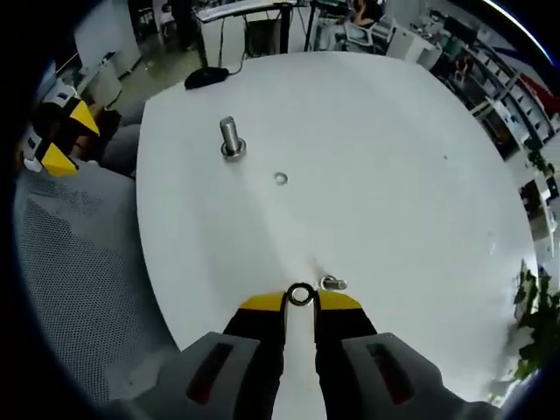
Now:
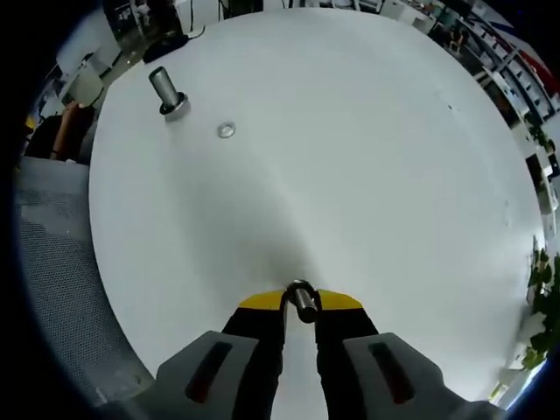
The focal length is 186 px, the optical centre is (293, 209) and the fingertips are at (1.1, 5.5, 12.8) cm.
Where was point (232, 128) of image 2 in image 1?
[285, 178]
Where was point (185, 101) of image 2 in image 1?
[243, 147]
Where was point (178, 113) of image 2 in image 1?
[237, 156]
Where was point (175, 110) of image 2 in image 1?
[236, 155]
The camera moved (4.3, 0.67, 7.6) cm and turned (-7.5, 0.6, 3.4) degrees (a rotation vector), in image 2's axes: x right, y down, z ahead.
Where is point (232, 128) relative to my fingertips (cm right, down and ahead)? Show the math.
In image 1: (285, 178)
Lens distortion: too large to triangulate
Depth ≈ 16.3 cm
Right of the camera ≈ -6.0 cm
Down from the camera ≈ -7.9 cm
From the fingertips = (right, down, depth) - fingertips = (-6.0, -7.9, 16.3) - (1.1, 5.5, 12.8) = (-7.1, -13.4, 3.5) cm
Between the fingers? no
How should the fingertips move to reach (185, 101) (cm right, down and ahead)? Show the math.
In image 1: (243, 147)
Lens distortion: too large to triangulate
Depth ≈ 15.3 cm
Right of the camera ≈ -12.0 cm
Down from the camera ≈ -12.0 cm
From the fingertips = (right, down, depth) - fingertips = (-12.0, -12.0, 15.3) - (1.1, 5.5, 12.8) = (-13.1, -17.5, 2.5) cm
Between the fingers? no
